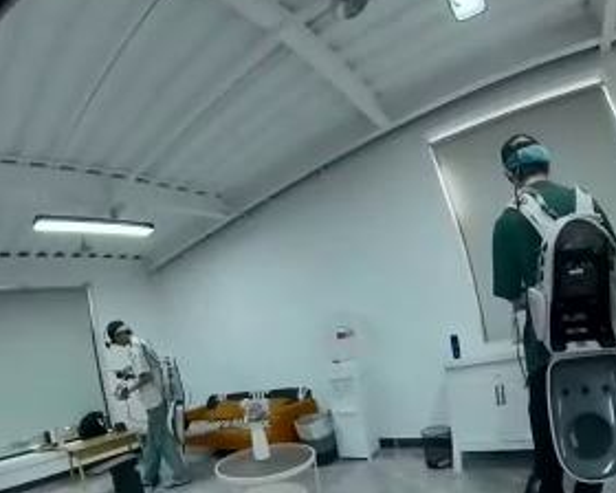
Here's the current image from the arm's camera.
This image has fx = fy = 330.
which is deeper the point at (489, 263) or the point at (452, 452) Probably the point at (489, 263).
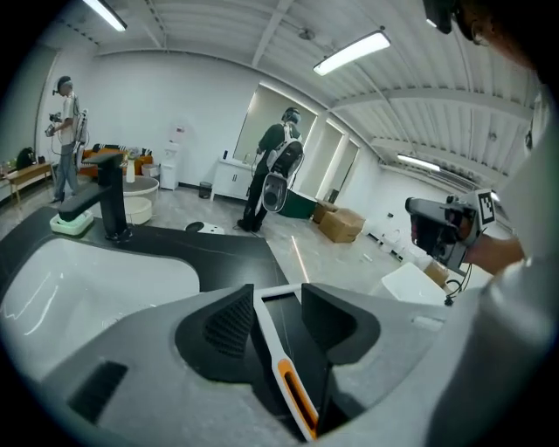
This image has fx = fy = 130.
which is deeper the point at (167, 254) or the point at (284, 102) Probably the point at (284, 102).
